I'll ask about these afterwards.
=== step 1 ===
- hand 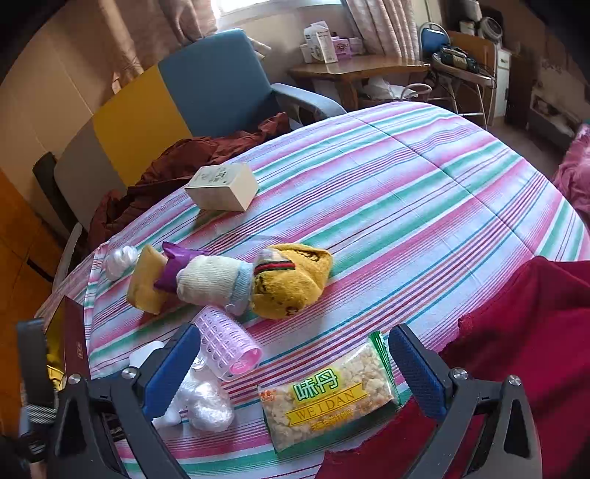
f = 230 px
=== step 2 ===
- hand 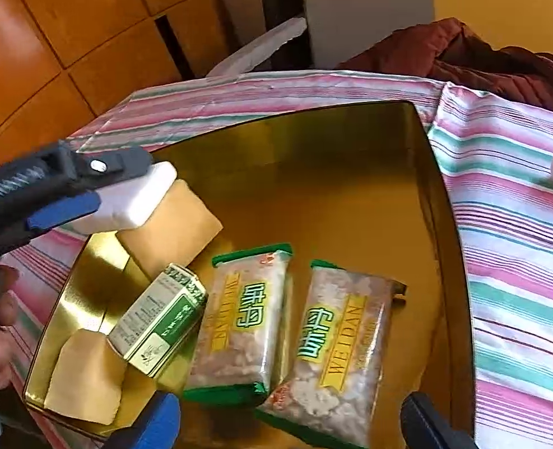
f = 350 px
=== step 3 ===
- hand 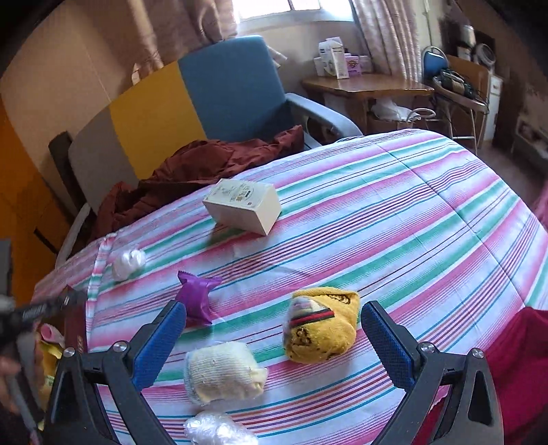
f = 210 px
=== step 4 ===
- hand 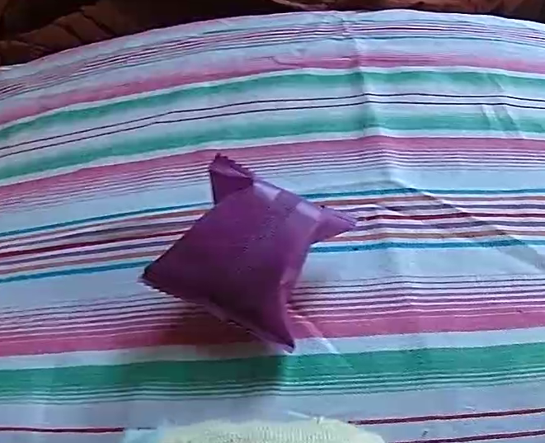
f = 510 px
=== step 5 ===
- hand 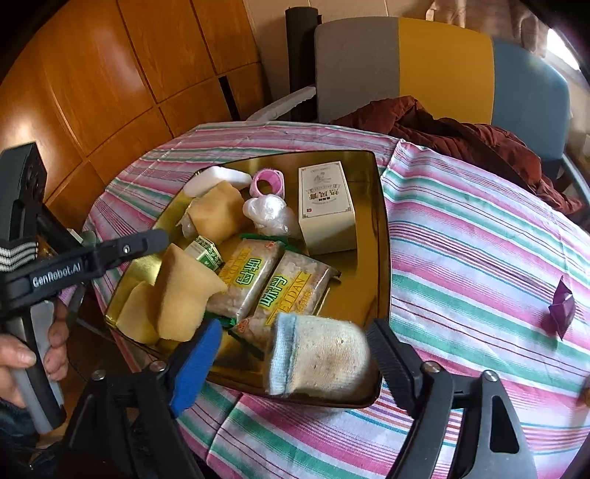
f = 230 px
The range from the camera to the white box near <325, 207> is 20.4 cm.
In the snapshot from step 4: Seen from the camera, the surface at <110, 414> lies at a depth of 15.5 cm.
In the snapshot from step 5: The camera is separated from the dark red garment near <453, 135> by 36.6 cm.
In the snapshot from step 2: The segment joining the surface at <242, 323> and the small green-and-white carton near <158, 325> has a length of 5.6 cm.
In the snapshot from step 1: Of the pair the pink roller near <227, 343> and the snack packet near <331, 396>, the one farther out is the pink roller.
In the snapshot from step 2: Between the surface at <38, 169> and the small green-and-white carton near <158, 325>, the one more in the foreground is the surface at <38, 169>.
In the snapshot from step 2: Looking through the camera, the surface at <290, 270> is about 24.2 cm away.
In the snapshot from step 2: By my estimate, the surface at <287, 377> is 15.9 cm from the camera.
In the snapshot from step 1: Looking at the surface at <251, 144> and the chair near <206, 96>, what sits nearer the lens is the surface at <251, 144>.
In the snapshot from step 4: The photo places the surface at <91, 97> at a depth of 30.8 cm.
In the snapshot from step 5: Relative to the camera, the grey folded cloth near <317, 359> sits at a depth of 12.2 cm.
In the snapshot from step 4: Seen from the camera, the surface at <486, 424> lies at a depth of 13.9 cm.
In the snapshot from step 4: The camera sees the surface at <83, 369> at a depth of 16.8 cm.
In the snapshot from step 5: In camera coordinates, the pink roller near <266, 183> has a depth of 25.7 cm.
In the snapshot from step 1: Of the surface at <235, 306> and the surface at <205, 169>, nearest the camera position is the surface at <235, 306>.
